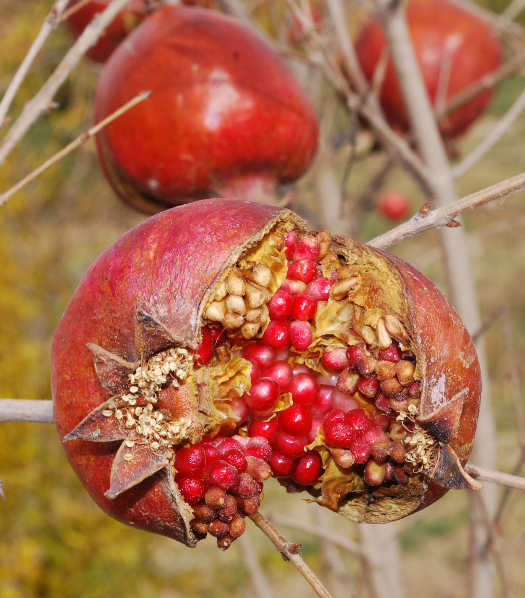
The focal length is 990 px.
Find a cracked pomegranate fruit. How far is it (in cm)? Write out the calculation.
Pixel: (258, 375)
Endpoints: (52, 357), (480, 390)
Size in the image = √((480 - 52)² + (390 - 357)²) = 429 px
Actual size ≈ 9.8 cm
Distance from the camera = focal length × actual size / size in the image = 990 × 9.8 / 429 = 22.6 cm
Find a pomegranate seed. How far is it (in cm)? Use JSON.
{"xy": [296, 420], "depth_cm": 23.3}
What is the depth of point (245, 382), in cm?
23.5
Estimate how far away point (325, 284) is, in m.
0.241
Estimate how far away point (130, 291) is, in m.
0.218
